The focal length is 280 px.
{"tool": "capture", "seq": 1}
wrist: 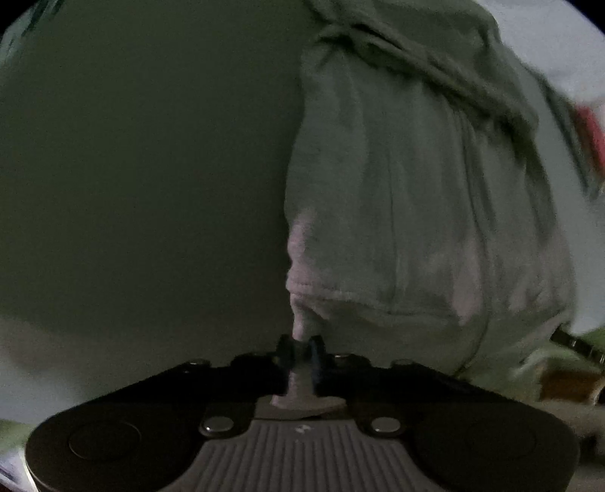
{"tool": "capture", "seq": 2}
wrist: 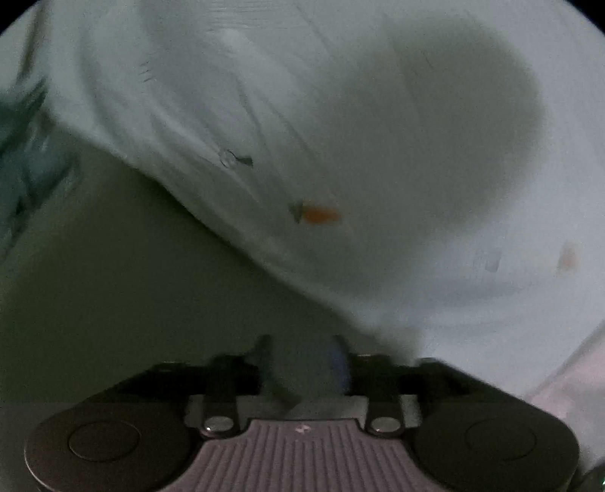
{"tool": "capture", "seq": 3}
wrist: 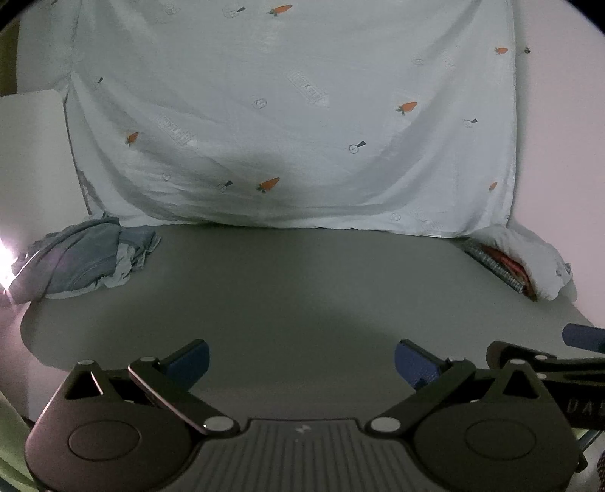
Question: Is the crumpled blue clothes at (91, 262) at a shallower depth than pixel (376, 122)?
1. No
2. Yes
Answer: 2

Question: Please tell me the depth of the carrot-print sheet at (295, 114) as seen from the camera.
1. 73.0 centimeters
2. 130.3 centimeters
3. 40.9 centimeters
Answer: 1

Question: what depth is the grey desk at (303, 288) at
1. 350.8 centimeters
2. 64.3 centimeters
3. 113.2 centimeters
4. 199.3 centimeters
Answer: 2

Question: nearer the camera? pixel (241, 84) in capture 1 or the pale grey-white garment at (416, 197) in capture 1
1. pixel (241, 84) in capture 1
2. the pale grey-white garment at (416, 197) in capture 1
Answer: 1

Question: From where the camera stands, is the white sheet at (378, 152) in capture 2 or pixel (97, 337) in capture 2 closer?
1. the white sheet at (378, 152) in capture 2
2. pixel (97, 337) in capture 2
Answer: 2

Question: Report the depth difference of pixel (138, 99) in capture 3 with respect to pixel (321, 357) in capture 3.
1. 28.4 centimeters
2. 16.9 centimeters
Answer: 2

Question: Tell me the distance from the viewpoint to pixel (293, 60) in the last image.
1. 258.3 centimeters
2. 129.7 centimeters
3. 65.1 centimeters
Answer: 3

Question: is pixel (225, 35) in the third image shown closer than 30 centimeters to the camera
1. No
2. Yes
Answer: 1

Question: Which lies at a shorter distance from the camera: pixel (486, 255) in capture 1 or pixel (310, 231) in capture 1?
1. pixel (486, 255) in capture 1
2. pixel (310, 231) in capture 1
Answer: 2

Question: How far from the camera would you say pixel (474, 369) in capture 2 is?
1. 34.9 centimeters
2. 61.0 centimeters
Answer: 2

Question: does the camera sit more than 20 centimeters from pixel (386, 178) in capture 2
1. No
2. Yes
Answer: 2

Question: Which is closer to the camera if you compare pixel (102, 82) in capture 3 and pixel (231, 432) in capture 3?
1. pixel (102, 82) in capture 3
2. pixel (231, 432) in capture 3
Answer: 2

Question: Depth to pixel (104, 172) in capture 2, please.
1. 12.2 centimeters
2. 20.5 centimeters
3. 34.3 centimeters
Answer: 3

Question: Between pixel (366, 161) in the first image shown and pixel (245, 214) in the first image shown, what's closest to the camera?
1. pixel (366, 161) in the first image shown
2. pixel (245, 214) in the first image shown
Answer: 2

